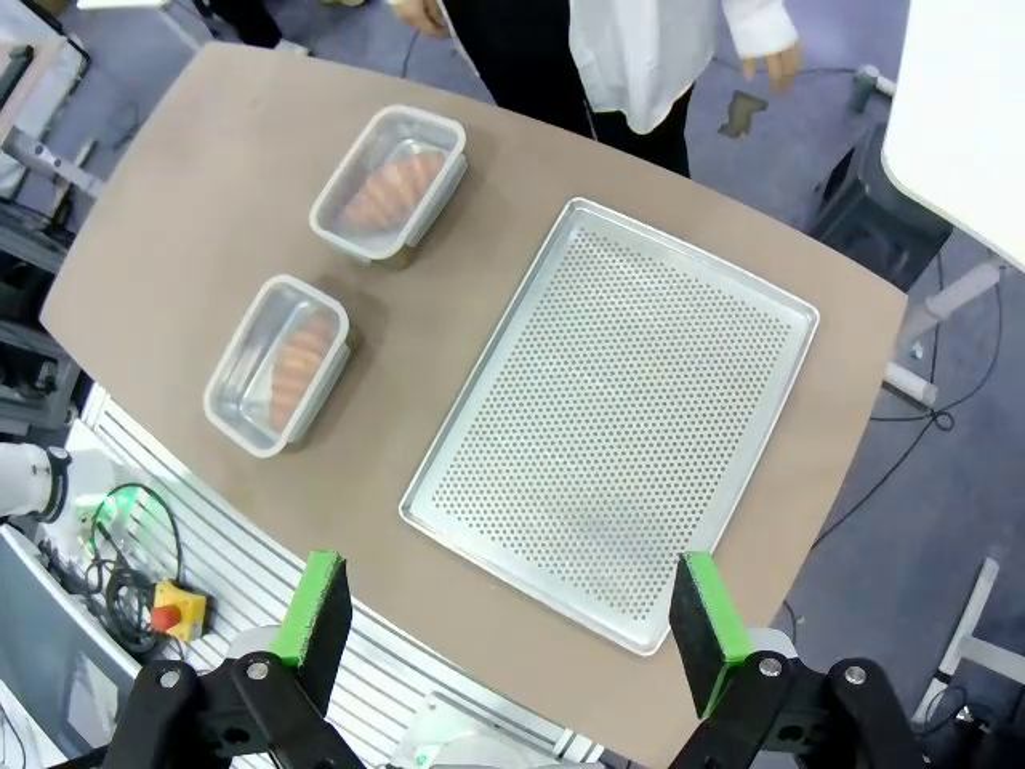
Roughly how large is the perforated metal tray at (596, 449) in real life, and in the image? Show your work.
Physical size ≈ 41.0 cm
Edge pixels: (521, 589), (706, 253)
Apparent size = √((706 − 521)² + (589 − 253)²) = 384 px
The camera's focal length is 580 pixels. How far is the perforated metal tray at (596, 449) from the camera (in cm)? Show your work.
Distance = focal length × physical size ÷ apparent size = 580 × 41.0 ÷ 384 = 61.9 cm
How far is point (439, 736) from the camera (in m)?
0.679
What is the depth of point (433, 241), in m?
0.664
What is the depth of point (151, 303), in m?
0.730
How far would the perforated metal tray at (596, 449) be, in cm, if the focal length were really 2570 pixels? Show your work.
Distance = focal length × physical size ÷ apparent size = 2570 × 41.0 ÷ 384 = 274.4 cm
